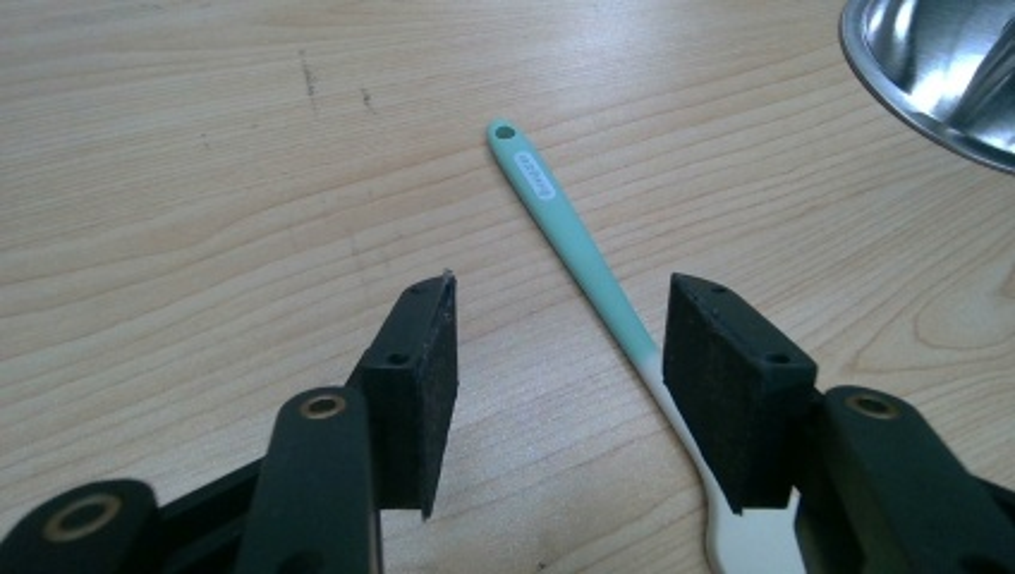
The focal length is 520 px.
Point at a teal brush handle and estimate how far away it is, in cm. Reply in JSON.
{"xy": [530, 175], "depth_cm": 18.8}
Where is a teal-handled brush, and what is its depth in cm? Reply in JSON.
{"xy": [748, 539], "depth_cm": 13.7}
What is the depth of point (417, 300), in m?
0.087
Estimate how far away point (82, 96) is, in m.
0.209
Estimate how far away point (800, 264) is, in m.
0.185
